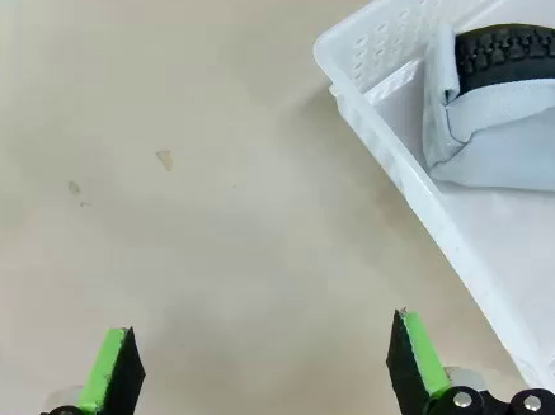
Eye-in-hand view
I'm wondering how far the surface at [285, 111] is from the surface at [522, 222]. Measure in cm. 14.8 cm
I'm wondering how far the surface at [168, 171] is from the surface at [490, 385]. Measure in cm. 22.0 cm
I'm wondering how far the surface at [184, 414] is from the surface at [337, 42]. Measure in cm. 20.8 cm
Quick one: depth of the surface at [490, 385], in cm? 22.7 cm
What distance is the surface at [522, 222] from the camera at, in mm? 234 mm
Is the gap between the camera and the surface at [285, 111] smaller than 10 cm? nope
